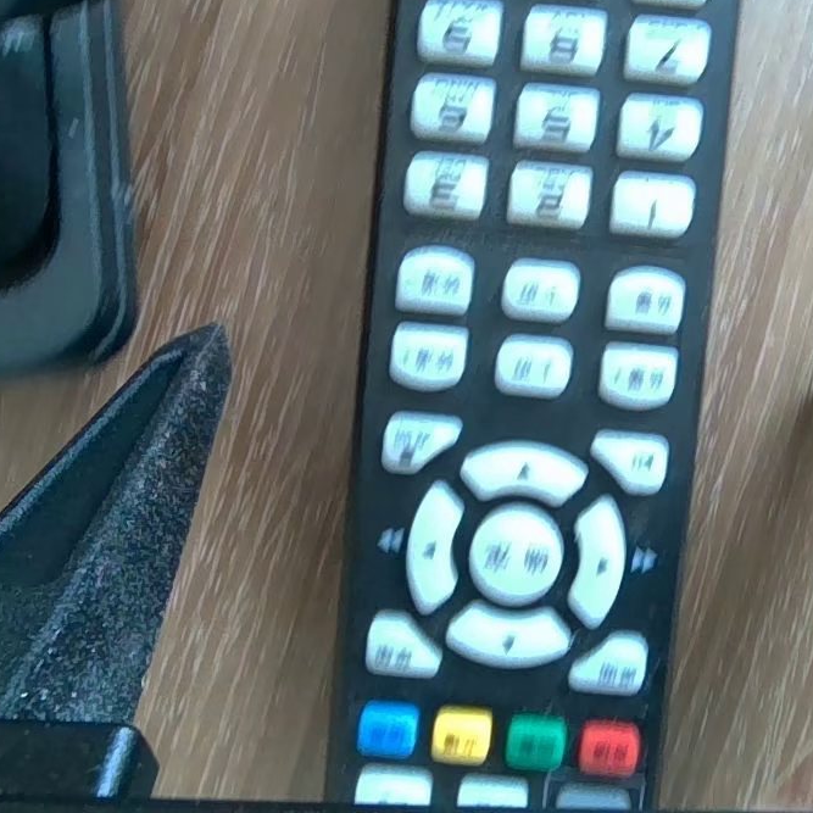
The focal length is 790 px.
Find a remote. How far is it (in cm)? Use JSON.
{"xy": [562, 31], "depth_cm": 11.1}
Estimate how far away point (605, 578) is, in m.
0.111
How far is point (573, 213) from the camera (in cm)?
11.1
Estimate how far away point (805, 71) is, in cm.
12.7
